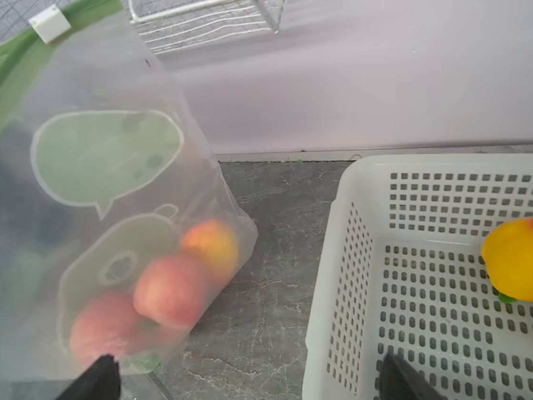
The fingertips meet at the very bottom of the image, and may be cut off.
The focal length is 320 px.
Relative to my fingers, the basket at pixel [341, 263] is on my right.
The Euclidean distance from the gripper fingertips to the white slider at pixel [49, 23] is 6.4 in.
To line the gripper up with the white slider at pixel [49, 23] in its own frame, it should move 3.6 in to the left and 3.5 in up.
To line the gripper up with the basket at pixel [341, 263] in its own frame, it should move 3.5 in to the right and 4.1 in down.
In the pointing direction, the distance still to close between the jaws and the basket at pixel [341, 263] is 7.3 in.
